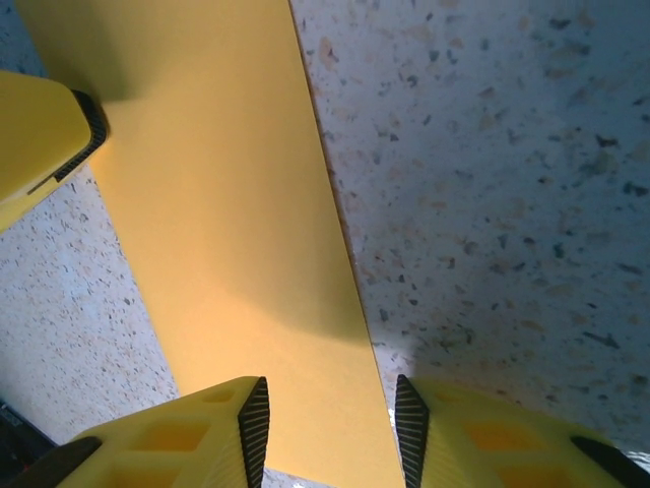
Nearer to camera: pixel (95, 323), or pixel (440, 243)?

pixel (440, 243)

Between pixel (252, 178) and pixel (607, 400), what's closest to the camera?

pixel (607, 400)

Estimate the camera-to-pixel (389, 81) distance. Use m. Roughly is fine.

0.07 m

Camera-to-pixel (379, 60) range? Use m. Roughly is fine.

0.07 m

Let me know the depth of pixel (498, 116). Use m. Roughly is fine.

0.06 m

